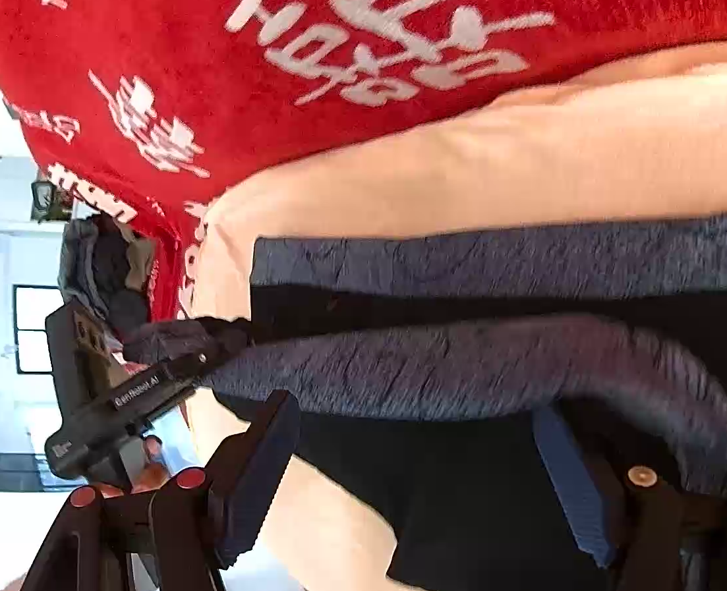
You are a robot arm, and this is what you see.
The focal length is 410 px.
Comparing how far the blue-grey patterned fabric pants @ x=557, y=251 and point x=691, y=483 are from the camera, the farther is the blue-grey patterned fabric pants @ x=557, y=251.
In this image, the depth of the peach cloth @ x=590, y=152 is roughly 154 millimeters.
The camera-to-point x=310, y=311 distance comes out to 330 millimeters.
